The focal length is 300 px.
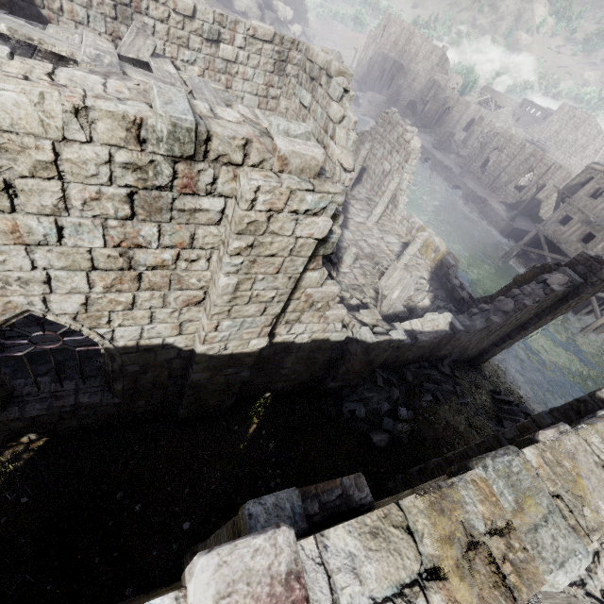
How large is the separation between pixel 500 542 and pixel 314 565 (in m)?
1.49

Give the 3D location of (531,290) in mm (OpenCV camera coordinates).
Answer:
(8834, -453, 11609)

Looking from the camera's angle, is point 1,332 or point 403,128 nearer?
point 1,332

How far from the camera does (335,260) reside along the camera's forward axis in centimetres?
1085

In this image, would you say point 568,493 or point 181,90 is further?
point 181,90

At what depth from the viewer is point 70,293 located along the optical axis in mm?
4016

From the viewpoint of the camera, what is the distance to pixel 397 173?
20.0 meters

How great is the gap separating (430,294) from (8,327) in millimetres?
14775

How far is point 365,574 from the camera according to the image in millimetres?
1767

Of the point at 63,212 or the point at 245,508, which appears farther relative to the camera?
the point at 63,212

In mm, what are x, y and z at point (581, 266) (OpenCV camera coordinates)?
(10844, -1371, 11703)

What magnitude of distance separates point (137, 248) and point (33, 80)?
1744 mm

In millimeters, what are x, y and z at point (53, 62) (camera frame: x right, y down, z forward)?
(-4484, -4314, 5445)

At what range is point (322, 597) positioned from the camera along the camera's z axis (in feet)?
5.33

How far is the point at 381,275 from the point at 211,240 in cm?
1283

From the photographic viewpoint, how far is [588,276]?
1155 centimetres

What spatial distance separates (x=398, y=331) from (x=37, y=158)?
320 inches

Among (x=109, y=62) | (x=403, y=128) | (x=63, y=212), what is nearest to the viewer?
(x=63, y=212)

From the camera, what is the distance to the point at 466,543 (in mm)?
2000

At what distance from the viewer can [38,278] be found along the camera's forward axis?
12.1ft

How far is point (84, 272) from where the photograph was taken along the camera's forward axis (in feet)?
12.6

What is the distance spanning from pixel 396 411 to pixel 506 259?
3026cm

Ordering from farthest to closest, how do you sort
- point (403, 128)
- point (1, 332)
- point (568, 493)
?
point (403, 128)
point (1, 332)
point (568, 493)
